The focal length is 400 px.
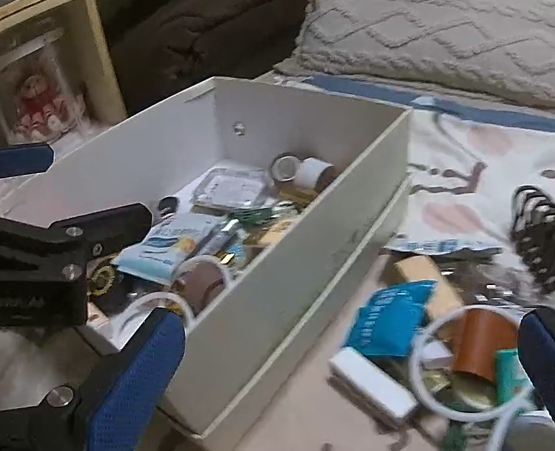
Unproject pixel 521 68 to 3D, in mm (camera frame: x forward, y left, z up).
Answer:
(536, -403, 265)

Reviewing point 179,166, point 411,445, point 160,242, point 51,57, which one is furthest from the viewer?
point 51,57

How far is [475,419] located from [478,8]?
680mm

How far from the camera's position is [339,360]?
0.824ft

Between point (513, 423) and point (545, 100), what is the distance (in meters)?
0.570

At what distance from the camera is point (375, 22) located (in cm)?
67.3

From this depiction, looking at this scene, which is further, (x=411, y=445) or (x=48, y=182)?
(x=48, y=182)

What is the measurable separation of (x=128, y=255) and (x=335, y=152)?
0.758 feet

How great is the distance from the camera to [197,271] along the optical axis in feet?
1.002

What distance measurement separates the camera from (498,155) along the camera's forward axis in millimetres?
415

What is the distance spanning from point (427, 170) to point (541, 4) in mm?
440

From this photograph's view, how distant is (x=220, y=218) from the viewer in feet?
1.273

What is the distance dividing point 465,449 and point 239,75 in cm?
72.1

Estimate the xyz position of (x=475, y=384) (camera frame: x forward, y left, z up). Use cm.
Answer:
(20.4, -11.4, -9.9)

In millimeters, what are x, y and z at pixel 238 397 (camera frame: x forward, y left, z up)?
(215, 26, -99)

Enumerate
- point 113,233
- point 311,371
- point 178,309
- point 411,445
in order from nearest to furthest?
point 113,233
point 411,445
point 311,371
point 178,309

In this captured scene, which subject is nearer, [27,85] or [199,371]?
[199,371]

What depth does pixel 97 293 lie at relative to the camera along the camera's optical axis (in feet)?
1.062

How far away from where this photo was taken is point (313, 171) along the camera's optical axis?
1.306 feet

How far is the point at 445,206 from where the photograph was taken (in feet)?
1.248

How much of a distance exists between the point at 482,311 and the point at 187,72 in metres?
0.600

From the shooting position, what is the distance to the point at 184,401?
0.180 meters
